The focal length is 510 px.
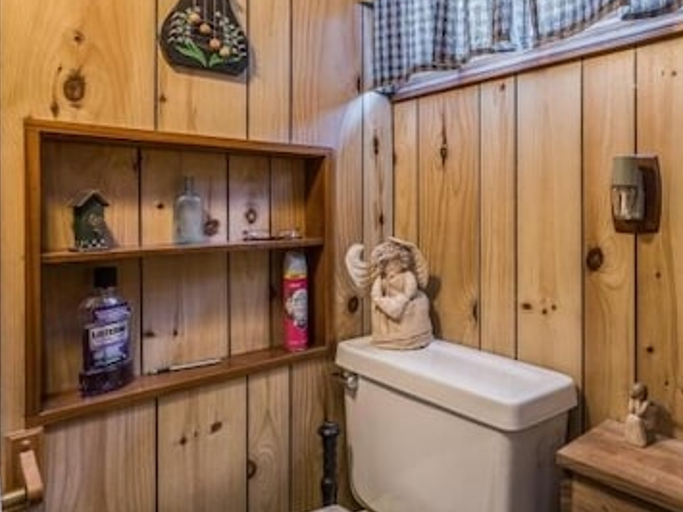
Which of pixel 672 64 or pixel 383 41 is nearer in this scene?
pixel 672 64

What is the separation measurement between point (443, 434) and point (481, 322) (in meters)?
0.28

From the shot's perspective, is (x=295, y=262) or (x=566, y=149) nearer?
(x=566, y=149)

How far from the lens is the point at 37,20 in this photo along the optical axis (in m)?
0.97

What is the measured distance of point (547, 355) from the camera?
105 cm

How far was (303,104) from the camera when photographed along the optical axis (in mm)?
1255

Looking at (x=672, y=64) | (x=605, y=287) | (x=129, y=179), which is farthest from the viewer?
(x=129, y=179)

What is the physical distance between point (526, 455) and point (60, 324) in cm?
90

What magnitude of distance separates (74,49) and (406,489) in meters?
1.08

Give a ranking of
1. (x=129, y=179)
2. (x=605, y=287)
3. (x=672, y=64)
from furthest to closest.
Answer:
(x=129, y=179), (x=605, y=287), (x=672, y=64)

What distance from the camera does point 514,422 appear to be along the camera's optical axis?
2.90 feet

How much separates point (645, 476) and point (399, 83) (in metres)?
1.00

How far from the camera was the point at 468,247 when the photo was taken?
1188 millimetres

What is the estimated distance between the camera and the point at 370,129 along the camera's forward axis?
136cm

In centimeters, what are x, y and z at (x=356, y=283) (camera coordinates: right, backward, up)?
(5, -129, -6)

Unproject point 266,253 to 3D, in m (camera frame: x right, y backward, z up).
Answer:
(-0.17, -1.30, 0.01)

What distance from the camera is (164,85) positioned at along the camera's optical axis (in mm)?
1093

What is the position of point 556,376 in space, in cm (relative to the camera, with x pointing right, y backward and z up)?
(43, -99, -24)

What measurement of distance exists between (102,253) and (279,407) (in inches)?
21.2

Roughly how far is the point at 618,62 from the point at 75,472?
1.26m

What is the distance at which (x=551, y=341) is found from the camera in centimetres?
103

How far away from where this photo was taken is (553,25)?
0.92 meters
